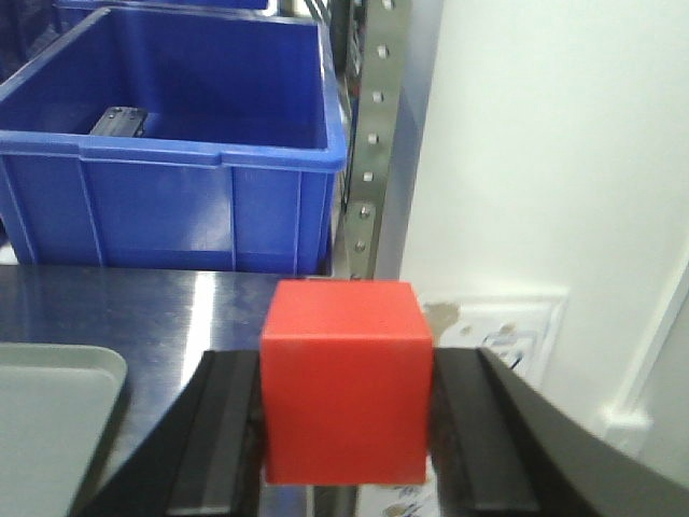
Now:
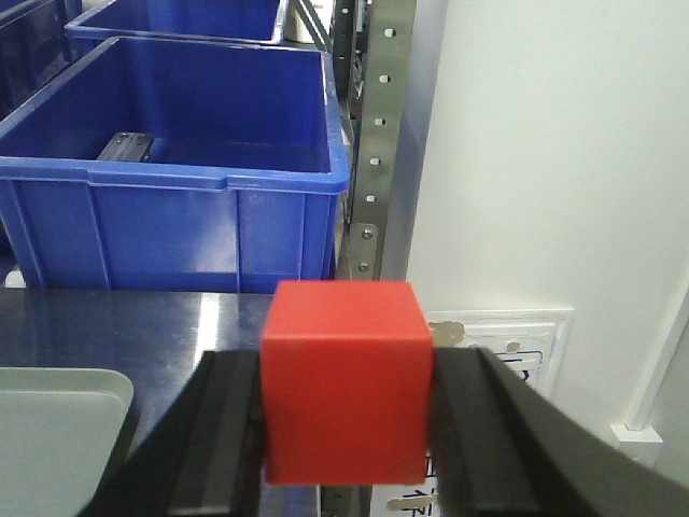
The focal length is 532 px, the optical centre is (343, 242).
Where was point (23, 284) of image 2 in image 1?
[15, 261]
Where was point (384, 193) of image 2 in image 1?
[382, 172]
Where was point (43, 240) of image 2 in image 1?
[34, 216]
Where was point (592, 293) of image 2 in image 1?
[588, 275]
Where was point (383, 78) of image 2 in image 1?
[382, 51]
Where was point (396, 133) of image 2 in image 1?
[395, 109]
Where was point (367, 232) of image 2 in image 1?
[364, 211]
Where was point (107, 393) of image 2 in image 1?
[99, 370]
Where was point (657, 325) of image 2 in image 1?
[651, 308]
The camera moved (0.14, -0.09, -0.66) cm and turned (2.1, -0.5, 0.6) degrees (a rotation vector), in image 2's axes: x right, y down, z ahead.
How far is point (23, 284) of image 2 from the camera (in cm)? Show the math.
Same point in image 1: (15, 261)
Lens distortion: small
Without the rotation = (15, 261) rotated by (-2.1, 0.5, -0.6) degrees = (21, 284)
Parallax in x = 21 - 23 = -2 px, too small to triangulate
Depth ~ 58.8 cm
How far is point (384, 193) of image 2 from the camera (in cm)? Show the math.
Same point in image 1: (382, 172)
Lens distortion: small
Without the rotation = (382, 172) rotated by (-2.1, 0.5, -0.6) degrees = (386, 191)
Parallax in x = 386 - 384 = 2 px, too small to triangulate
Depth ~ 67.3 cm
